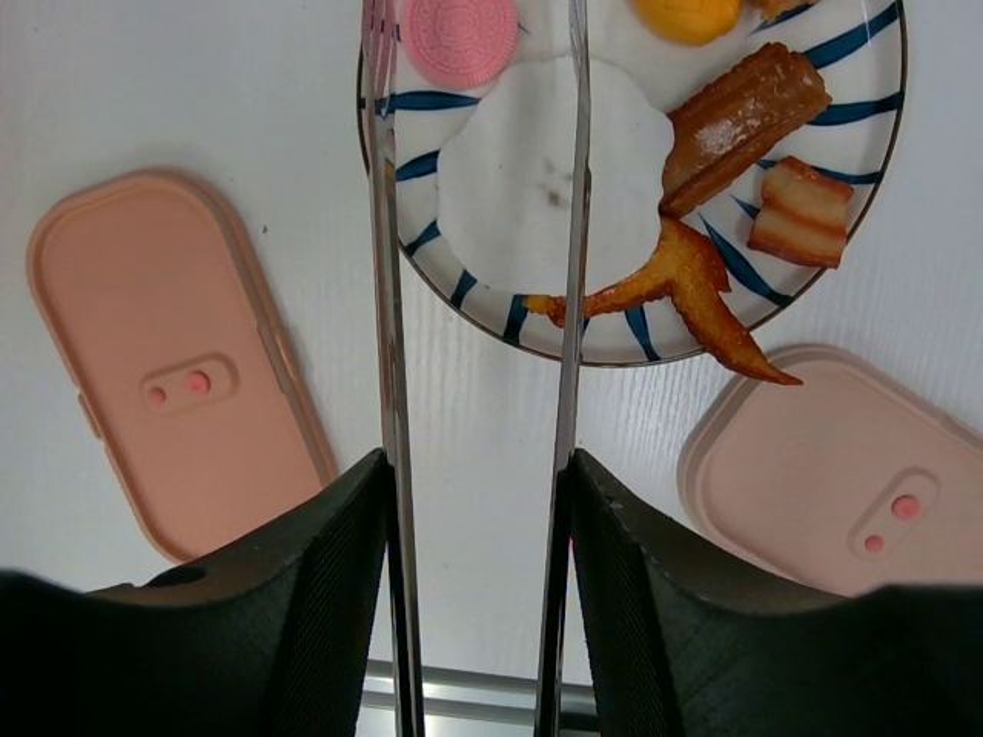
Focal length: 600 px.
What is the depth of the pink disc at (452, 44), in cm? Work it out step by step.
Real size: about 4.3 cm
Edge pixels: (403, 44), (515, 44)
Apparent size = 515 - 403 = 112 px
Depth = focal length * real size / apparent size = 600 * 4.3 / 112 = 23.0 cm
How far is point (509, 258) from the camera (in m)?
0.229
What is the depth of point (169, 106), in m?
0.253
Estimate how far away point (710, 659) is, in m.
0.055
